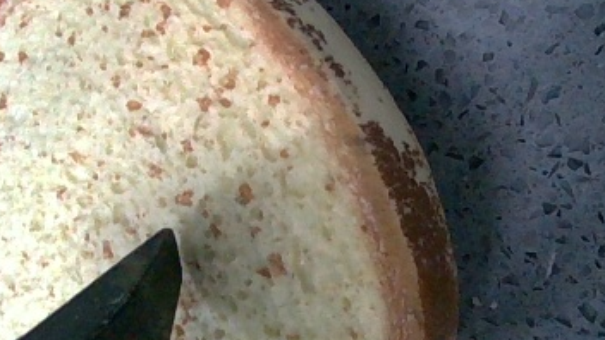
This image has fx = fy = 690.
1. What planar move lines the claw up with the plain speckled tan-brown bread slice at (x=167, y=85), no forward motion? Use a full sentence.
In its own frame, the gripper should go toward the plain speckled tan-brown bread slice at (x=167, y=85) by 4.2 centimetres to the left and 1.8 centimetres up.
2. how far ahead along the gripper direction is the plain speckled tan-brown bread slice at (x=167, y=85)
Use a full sentence.
Measured along the approach axis, the fingertips are short of the plain speckled tan-brown bread slice at (x=167, y=85) by 1.6 centimetres.
